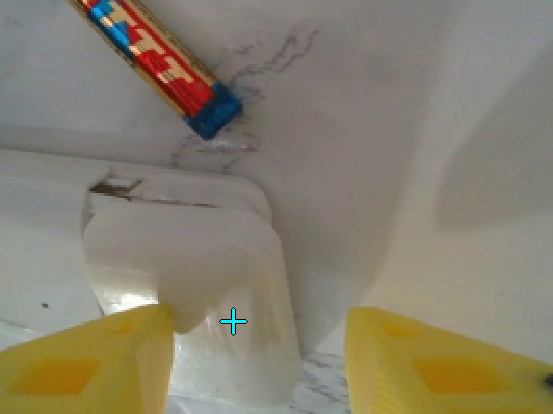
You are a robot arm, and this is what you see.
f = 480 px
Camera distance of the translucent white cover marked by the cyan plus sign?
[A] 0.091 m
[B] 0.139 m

[A]

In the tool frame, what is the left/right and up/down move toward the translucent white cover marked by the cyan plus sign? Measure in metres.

0.005 m left, 0.003 m up

